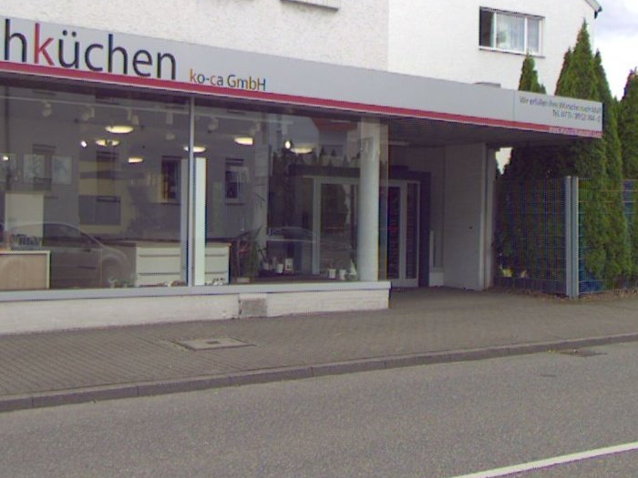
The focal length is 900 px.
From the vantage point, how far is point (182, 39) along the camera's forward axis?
36.7 feet

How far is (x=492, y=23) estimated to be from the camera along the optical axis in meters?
33.9

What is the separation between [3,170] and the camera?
13.3 meters

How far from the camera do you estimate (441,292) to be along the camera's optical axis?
15.8 metres

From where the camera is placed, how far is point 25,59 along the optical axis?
9883mm

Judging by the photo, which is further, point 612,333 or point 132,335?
point 612,333

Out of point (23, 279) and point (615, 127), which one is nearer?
point (23, 279)

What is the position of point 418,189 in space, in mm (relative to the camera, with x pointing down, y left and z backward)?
(-979, -1992, -18662)

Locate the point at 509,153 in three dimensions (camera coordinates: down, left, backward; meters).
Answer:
(-1.65, -3.75, -18.43)

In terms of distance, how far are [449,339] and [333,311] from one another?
2181mm

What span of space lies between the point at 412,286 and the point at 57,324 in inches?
319

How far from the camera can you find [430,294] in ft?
50.2

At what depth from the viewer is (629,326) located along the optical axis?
42.3 ft

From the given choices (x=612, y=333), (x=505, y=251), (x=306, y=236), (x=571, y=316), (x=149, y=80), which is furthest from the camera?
(x=505, y=251)

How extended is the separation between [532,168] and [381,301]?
5449 millimetres

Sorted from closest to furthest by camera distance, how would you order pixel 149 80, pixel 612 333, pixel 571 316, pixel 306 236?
1. pixel 149 80
2. pixel 612 333
3. pixel 571 316
4. pixel 306 236

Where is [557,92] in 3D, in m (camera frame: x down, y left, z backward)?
(-2.41, -3.99, -15.68)

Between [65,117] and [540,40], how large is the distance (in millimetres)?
23178

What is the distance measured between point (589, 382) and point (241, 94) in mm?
5842

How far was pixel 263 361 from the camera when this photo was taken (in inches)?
359

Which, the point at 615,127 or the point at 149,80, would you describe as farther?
the point at 615,127

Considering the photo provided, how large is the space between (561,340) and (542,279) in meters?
5.51

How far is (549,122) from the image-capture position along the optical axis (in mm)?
15707
